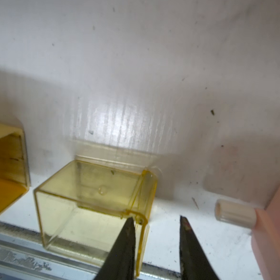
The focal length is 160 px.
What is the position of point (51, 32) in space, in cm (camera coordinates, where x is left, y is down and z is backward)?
(4.5, -5.1, -8.5)

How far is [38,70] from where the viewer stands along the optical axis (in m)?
0.093

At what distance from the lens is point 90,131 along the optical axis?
102 millimetres

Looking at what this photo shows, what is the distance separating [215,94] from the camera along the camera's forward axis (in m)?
0.082

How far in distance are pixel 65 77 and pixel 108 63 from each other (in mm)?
26

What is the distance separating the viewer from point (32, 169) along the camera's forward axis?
119 millimetres

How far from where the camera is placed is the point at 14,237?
0.147 m

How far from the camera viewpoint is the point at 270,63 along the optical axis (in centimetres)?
7.3

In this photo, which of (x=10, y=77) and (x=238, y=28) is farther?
(x=10, y=77)

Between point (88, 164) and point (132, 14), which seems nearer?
point (132, 14)

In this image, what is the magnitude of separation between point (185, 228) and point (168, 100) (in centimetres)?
6.4

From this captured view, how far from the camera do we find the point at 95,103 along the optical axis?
9.5cm

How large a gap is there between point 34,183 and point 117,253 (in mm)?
85

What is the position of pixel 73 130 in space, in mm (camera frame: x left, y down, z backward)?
(41, -5, -103)

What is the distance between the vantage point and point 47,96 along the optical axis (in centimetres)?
9.7
